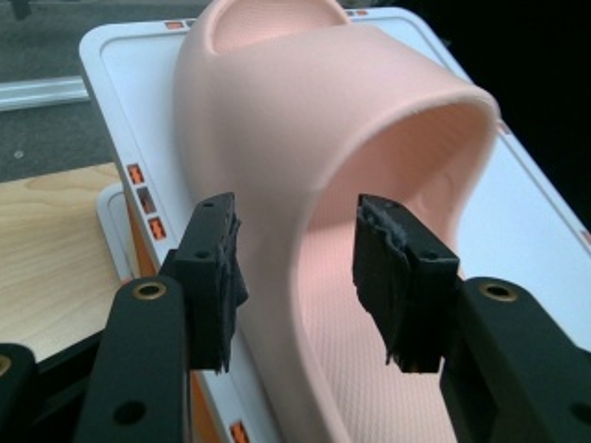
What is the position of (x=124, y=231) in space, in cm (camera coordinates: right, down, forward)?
(-13.8, 0.8, 31.1)

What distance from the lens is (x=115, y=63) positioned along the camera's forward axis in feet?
0.622

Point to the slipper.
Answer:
[327,119]

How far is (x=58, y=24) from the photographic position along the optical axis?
3.852ft

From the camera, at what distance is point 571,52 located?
22.50 inches

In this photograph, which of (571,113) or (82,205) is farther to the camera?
(571,113)

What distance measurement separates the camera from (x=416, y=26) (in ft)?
0.984

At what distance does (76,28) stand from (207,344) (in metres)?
1.446

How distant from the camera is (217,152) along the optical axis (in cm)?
15.8

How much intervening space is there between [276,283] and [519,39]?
65.7 cm

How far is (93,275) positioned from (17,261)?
5.6 centimetres

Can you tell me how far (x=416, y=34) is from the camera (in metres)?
0.297

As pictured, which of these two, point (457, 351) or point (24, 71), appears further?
point (24, 71)

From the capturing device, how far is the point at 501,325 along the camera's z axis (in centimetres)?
6.7

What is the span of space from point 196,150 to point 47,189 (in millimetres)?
223

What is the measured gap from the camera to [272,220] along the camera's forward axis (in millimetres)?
129

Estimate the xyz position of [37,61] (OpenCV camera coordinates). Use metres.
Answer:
(-0.746, -0.464, 1.087)

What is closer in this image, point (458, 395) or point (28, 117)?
point (458, 395)
